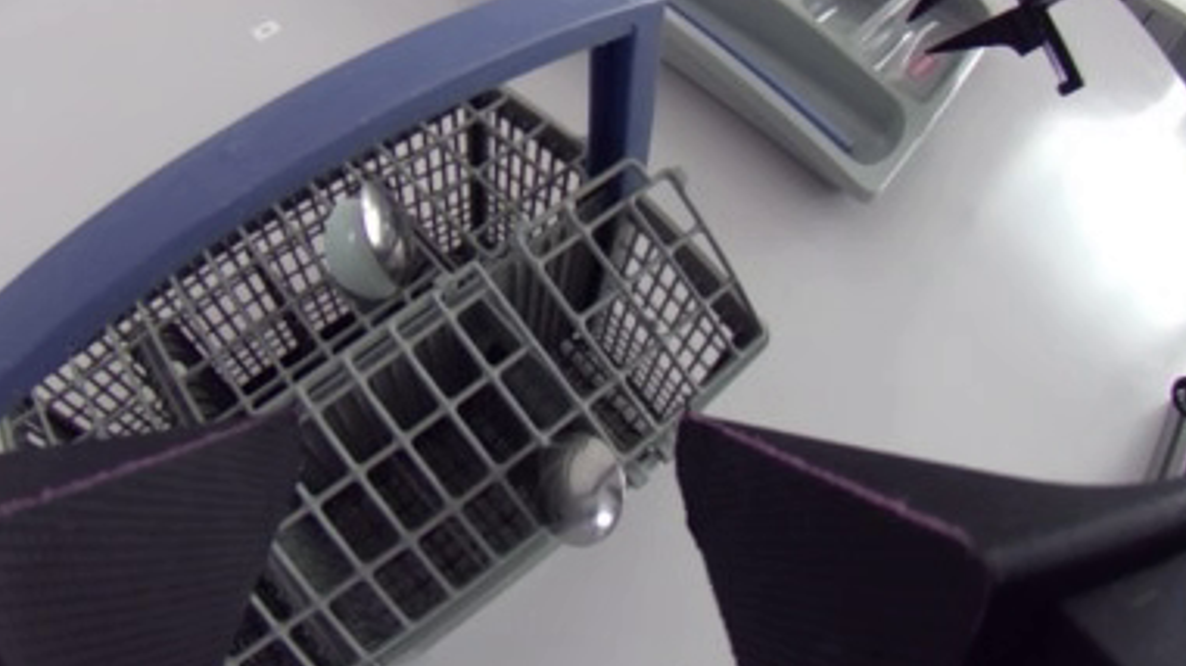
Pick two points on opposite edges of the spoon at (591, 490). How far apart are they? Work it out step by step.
Physical span ≈ 2.0 cm
Edge pixels: (540, 490), (624, 490)
Apparent span = 624 − 540 = 84 px
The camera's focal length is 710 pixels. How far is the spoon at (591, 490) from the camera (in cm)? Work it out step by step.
Depth = focal length × physical span ÷ apparent span = 710 × 2.0 ÷ 84 = 16.9 cm
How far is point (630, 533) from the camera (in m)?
0.285
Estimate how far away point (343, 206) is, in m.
0.199
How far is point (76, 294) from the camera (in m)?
0.102
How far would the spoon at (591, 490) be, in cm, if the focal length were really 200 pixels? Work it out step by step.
Depth = focal length × physical span ÷ apparent span = 200 × 2.0 ÷ 84 = 4.8 cm
